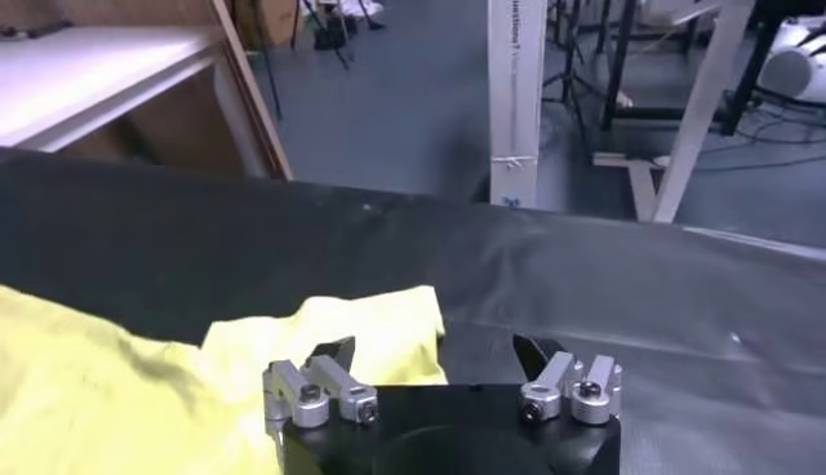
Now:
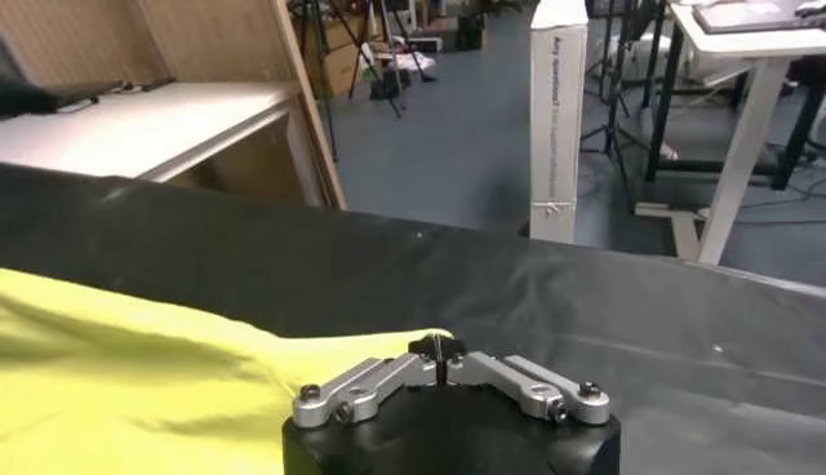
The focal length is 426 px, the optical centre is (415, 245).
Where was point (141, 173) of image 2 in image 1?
[21, 140]
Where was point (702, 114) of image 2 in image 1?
[655, 59]
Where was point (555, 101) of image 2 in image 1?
[515, 43]
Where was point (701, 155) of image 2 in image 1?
[655, 102]
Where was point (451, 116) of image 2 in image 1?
[402, 66]
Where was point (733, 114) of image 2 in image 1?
[685, 59]
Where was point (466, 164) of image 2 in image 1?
[420, 118]
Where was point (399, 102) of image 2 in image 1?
[346, 52]
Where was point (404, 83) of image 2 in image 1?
[350, 31]
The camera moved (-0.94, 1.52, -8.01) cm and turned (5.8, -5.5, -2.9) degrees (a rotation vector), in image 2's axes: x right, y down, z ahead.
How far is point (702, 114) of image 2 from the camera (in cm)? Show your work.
Same point in image 1: (655, 59)
Lens distortion: small
Without the rotation = (655, 59) rotated by (-5.8, 5.5, 2.9) degrees = (710, 112)
Shift in x = 710 - 702 = 8 px, too small to triangulate
Depth ≈ 255.4 cm
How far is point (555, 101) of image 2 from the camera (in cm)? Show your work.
Same point in image 1: (515, 43)
Lens distortion: small
Without the rotation = (515, 43) rotated by (-5.8, 5.5, 2.9) degrees = (563, 95)
Shift in x = 563 - 555 = 8 px, too small to triangulate
Depth ≈ 95.2 cm
